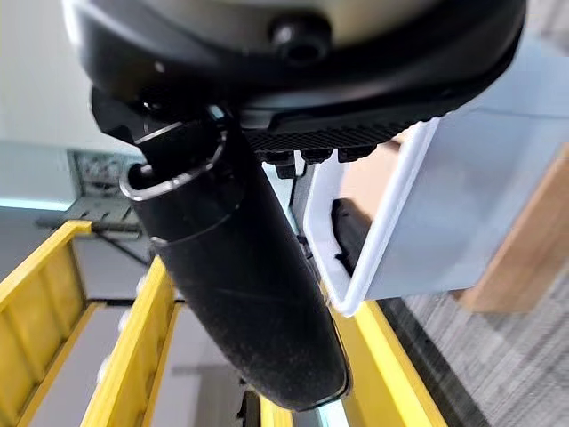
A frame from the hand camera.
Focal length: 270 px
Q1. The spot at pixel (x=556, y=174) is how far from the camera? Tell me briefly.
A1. The depth is 17.6 in.

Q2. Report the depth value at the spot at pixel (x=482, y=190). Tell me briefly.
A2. That's 17.5 in.

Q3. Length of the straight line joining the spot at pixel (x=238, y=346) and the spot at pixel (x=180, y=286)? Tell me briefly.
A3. Estimated: 0.8 in.

